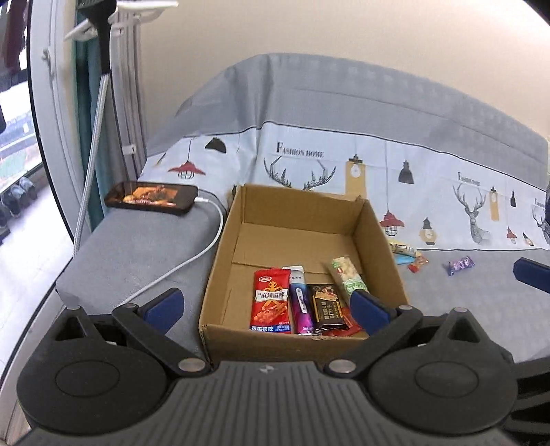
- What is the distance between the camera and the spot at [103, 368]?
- 5.0 cm
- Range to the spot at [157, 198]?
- 39.3 cm
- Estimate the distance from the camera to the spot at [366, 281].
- 47.5 cm
